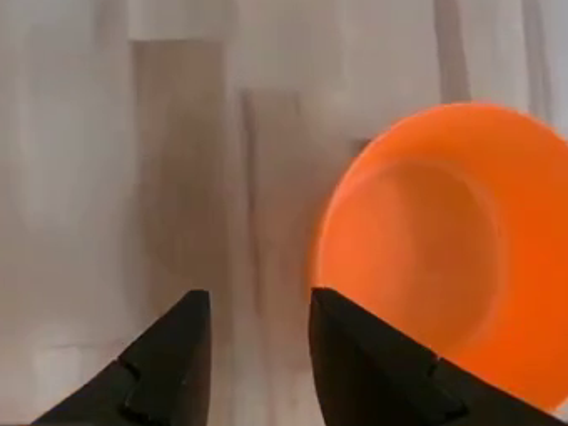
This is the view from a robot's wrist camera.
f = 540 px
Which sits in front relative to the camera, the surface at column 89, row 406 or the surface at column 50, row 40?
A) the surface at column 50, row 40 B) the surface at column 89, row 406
B)
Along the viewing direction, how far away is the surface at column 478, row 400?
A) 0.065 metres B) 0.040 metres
A)
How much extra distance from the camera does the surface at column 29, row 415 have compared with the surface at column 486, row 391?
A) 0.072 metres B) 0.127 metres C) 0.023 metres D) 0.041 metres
B)
